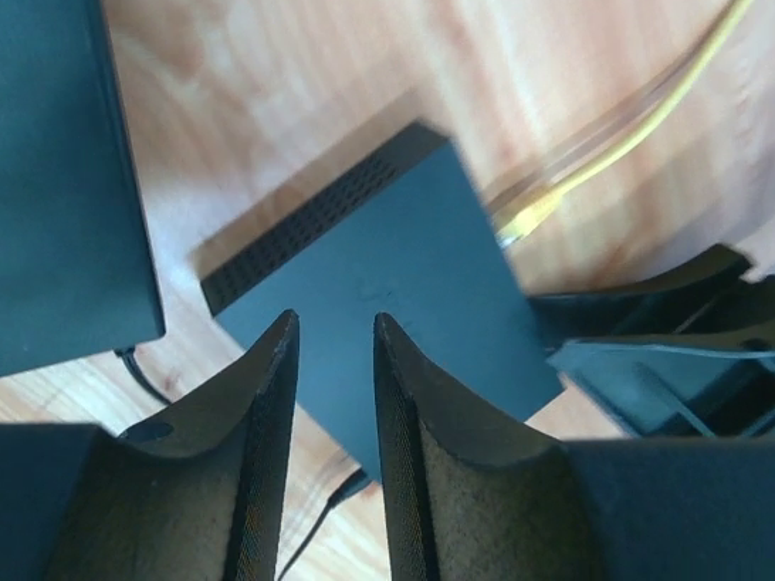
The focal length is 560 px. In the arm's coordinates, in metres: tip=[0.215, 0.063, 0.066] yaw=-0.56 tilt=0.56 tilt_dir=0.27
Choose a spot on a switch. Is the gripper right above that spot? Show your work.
Switch: at (400, 269)
Going straight down, the gripper lands at: (292, 262)
Error right in the image ≈ 0.040 m
Error up in the image ≈ -0.011 m
Image right, in the arm's axes = (cos(yaw), sin(yaw)) = (cos(-0.56), sin(-0.56)) = (0.847, -0.531)
Image up, in the arm's axes = (-sin(yaw), cos(yaw)) = (0.531, 0.847)
Move = error right × image right + error up × image up = 0.040 × (0.847, -0.531) + (-0.011) × (0.531, 0.847) = (0.028, -0.031) m
Target = tip + move = (0.215, 0.063) + (0.028, -0.031) = (0.243, 0.032) m
Distance to move = √(0.028² + (-0.031)²) = 0.042 m
Lined up (within 0.02 m)? 0.042 ≥ 0.02, so no
